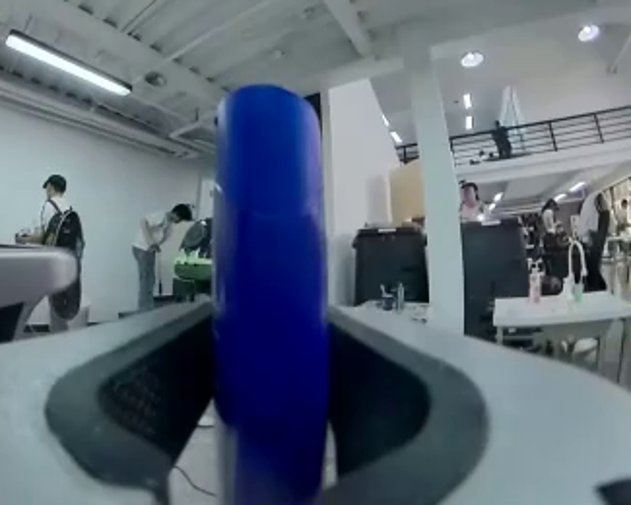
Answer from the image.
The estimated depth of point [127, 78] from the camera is 220 cm.
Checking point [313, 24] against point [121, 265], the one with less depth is point [313, 24].
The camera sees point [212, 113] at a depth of 277 cm.
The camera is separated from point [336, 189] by 244 cm.
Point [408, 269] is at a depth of 220 cm.
